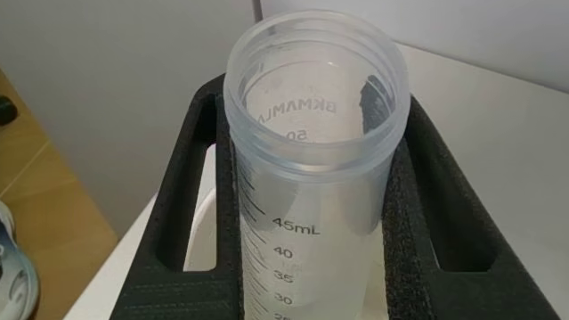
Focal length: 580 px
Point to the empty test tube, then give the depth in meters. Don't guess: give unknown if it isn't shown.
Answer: (313, 171), 0.10m
